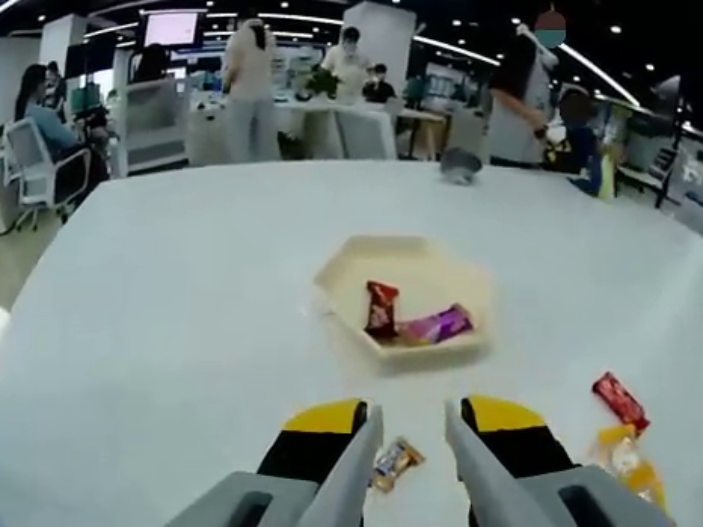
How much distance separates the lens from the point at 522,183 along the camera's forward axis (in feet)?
3.104

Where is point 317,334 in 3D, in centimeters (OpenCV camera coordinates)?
(-3.5, 7.1, 31.6)

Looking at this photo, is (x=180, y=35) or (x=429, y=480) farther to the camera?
(x=180, y=35)

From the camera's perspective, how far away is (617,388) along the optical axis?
22.8 cm

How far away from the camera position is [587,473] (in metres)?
0.044

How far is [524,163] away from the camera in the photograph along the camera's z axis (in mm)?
1231

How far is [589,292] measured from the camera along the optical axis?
0.408 metres

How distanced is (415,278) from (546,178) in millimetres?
1058

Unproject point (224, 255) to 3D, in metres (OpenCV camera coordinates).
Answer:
(-0.178, -0.009, 0.421)

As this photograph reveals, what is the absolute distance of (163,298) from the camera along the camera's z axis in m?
0.334

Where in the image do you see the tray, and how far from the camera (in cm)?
(408, 296), 36.9 cm

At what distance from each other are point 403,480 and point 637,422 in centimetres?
24.1

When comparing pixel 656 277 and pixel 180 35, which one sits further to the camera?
pixel 180 35

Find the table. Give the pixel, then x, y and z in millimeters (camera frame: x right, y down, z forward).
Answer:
(144, 331), at (-226, 73, 286)

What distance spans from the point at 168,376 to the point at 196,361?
3.4 cm

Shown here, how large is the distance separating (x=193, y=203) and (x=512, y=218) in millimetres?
671

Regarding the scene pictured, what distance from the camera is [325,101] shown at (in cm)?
270.7

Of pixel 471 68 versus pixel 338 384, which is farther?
pixel 471 68

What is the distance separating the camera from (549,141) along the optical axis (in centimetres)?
106.1
